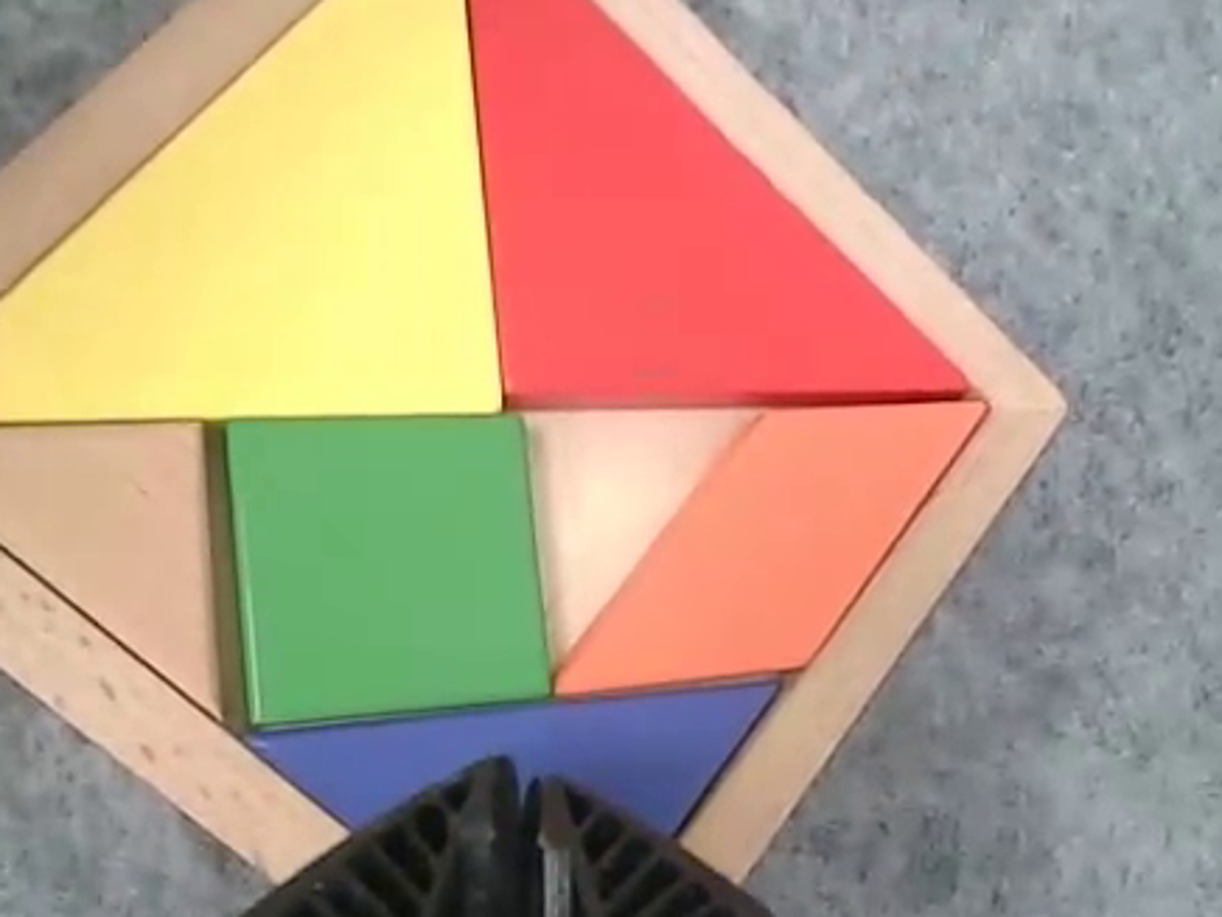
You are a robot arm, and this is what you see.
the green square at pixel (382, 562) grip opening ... 36 millimeters.
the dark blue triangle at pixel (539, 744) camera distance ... 156 millimeters.
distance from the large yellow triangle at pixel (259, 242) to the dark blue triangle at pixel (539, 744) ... 69 millimeters.
